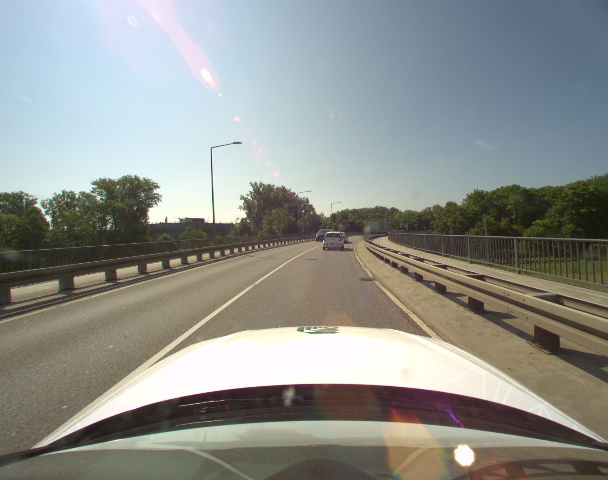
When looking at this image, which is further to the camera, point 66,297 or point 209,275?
point 209,275

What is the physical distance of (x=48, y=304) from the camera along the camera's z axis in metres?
5.66

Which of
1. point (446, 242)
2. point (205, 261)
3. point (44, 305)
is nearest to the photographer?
point (44, 305)

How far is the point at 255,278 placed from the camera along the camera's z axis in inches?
321

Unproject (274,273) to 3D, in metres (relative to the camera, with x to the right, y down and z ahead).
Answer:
(-1.04, 1.18, 9.33)

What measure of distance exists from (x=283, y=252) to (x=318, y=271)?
950 cm

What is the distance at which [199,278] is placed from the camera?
8664 millimetres

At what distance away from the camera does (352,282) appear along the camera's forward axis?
7.45 m

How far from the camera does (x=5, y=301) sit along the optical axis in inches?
219

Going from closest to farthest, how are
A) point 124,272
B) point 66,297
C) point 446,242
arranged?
point 66,297 → point 124,272 → point 446,242

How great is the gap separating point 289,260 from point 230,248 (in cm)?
590

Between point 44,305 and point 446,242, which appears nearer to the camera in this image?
point 44,305

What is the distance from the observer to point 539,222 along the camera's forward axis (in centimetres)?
6743

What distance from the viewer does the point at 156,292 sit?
6.62 meters

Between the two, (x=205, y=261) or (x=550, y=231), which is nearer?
(x=205, y=261)

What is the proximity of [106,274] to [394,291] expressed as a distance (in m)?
9.78

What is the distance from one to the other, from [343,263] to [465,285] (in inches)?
306

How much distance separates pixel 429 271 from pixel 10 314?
812cm

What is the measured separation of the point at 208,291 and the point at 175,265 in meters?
5.99

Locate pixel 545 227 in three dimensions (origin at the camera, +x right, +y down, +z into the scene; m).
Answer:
(66.84, -3.32, 67.36)

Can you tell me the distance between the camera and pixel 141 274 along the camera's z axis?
9.25 meters

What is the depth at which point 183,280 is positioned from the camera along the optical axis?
850cm

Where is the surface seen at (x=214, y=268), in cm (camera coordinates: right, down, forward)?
(-377, 118, 1097)
